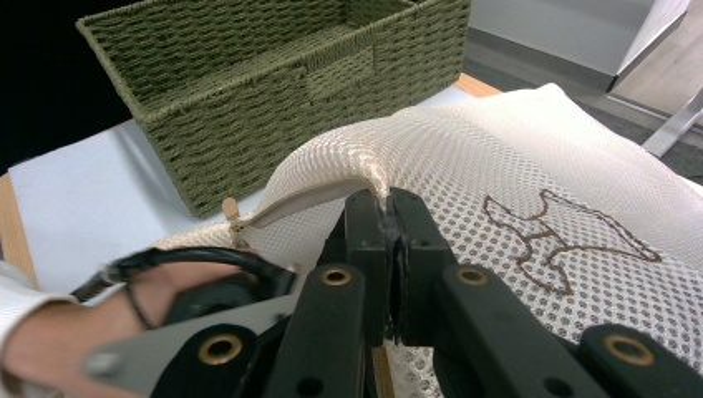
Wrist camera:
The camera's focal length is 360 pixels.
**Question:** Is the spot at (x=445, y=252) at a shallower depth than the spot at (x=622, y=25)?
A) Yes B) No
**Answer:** A

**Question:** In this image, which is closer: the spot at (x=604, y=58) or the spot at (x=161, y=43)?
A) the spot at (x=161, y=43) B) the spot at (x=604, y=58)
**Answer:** A

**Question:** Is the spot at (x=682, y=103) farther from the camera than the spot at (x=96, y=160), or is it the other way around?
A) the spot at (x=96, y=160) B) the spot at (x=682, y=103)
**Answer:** B

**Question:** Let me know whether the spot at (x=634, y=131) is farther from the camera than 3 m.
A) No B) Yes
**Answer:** A

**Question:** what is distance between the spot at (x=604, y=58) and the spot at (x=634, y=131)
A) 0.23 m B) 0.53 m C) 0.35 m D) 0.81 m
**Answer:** C

